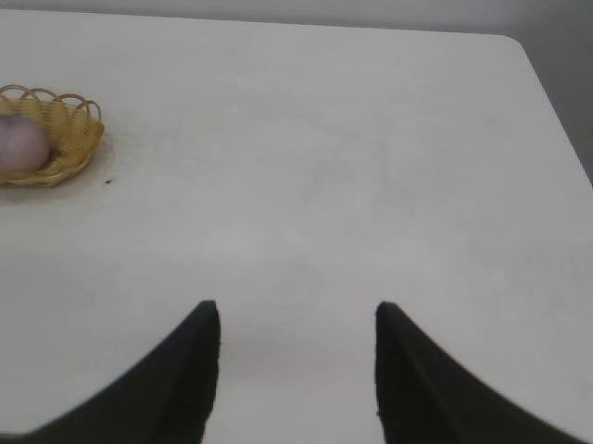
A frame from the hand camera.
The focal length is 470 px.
Point <514, 289> has a depth from the camera of 39.9 cm.
Point <476, 233> has a depth from the camera of 43.7 cm.
Point <262, 363> has a depth from the camera of 35.0 cm.
